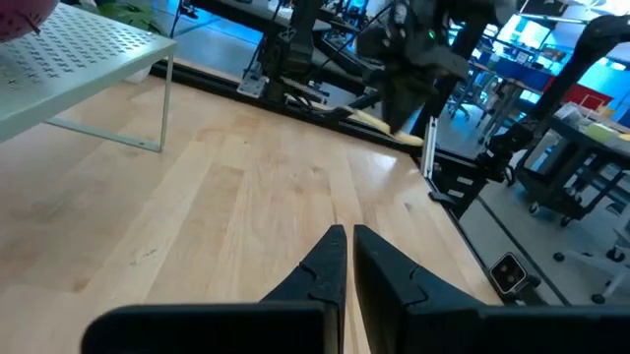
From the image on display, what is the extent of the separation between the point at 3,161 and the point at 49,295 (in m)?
0.196

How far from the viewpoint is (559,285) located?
2117 mm

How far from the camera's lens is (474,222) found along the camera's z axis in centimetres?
248.1

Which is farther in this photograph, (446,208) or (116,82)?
(446,208)

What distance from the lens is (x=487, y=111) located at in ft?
12.054

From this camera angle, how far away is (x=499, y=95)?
3.657 m

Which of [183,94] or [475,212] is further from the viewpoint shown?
[475,212]

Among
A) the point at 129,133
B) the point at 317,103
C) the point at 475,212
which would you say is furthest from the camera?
the point at 475,212

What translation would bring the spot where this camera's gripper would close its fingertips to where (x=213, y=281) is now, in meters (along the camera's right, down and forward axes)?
(-0.109, 0.076, 0.190)

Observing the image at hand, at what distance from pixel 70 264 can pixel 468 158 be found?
0.879m

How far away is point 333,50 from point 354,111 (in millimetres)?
540

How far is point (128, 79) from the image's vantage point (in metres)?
0.604

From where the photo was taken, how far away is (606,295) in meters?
2.213

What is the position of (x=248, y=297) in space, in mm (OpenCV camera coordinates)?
(-64, 109, 296)

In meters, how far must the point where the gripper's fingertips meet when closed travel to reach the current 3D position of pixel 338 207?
0.379

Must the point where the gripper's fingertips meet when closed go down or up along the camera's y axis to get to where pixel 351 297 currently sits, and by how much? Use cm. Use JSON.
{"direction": "down", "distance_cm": 10.4}

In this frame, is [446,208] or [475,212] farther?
[475,212]

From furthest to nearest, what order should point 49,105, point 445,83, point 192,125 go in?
point 445,83 → point 192,125 → point 49,105

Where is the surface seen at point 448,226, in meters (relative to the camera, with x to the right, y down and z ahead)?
(0.227, 0.080, 0.551)

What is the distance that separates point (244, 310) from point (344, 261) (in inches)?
1.84

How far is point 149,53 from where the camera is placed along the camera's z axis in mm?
320

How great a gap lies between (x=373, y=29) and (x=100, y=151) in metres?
0.385

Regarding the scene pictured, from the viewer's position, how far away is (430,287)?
2.52 inches

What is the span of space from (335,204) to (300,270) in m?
0.422

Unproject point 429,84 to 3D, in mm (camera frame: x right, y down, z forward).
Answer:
(149, -128, 421)

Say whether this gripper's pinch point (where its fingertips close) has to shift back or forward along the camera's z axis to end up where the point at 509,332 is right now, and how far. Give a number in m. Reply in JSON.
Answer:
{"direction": "back", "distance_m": 0.074}

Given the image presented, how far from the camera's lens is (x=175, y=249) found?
1.043ft
